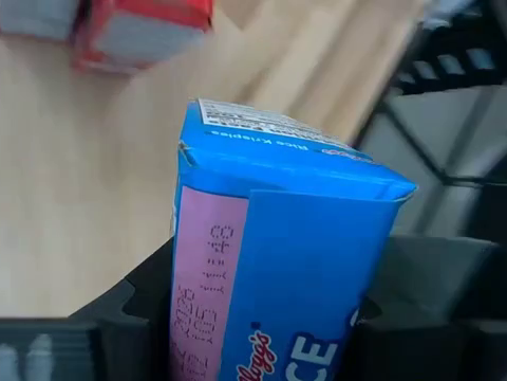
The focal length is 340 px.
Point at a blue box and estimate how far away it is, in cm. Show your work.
Position in the image: (289, 254)
Endpoints: (175, 239), (380, 252)
Size in pixels = sqrt((380 - 175)^2 + (252 - 239)^2) = 205 px
Real size ≈ 3.4 cm
Depth = focal length * real size / size in pixels = 340 * 3.4 / 205 = 5.6 cm
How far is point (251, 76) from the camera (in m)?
0.341
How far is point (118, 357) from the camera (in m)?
0.042
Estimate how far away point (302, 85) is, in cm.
37.1
